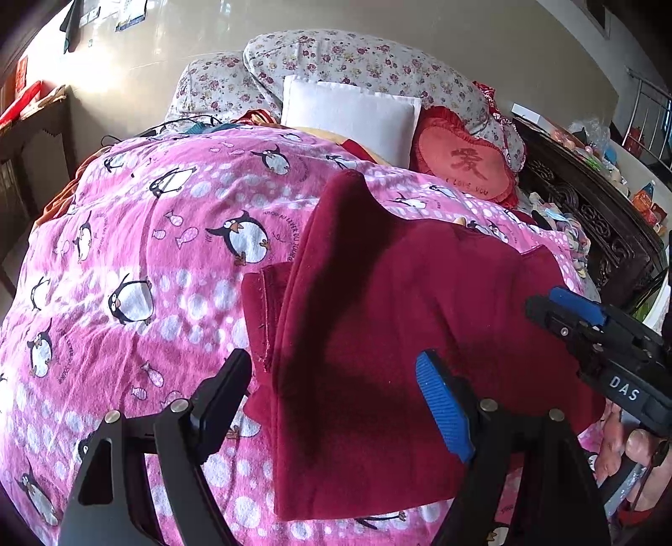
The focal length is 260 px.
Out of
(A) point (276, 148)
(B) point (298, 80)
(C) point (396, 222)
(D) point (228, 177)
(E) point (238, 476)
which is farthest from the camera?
(B) point (298, 80)

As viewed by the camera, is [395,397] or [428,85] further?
[428,85]

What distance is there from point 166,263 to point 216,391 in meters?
0.14

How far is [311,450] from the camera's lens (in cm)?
11.0

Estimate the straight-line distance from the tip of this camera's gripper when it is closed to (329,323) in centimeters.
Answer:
1.8

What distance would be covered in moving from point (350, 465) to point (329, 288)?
100mm

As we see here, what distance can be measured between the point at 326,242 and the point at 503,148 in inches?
39.60

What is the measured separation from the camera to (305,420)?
4.56 inches

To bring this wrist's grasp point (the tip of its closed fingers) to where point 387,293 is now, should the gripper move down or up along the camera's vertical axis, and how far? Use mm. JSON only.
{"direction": "up", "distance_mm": 27}

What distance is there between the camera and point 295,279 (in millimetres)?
142

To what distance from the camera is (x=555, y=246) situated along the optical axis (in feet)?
1.60

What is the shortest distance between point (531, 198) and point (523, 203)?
11.8 cm

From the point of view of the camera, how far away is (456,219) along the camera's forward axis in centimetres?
29.9

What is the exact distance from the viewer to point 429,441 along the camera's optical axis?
11.9 cm

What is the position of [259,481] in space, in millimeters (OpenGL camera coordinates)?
(-50, -133, -129)

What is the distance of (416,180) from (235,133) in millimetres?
337

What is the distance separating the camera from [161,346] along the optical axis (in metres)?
0.16

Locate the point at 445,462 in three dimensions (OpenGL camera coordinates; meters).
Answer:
(0.063, -0.102, -0.110)

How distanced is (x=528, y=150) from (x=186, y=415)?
1424 mm

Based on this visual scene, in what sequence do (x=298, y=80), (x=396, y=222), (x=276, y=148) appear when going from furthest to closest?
(x=298, y=80) > (x=276, y=148) > (x=396, y=222)

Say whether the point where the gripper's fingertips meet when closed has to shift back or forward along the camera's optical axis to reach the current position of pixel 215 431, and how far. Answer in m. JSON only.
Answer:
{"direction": "back", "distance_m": 0.062}

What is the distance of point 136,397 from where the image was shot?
5.17 inches

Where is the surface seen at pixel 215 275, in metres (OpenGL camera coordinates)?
(-0.091, 0.005, -0.183)

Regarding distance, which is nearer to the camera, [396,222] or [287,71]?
[396,222]

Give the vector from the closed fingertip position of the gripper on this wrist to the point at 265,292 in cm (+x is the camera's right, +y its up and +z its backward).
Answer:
(-4.2, 2.8, -2.5)

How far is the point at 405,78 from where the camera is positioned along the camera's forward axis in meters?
0.61

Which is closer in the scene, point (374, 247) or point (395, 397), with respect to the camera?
point (395, 397)
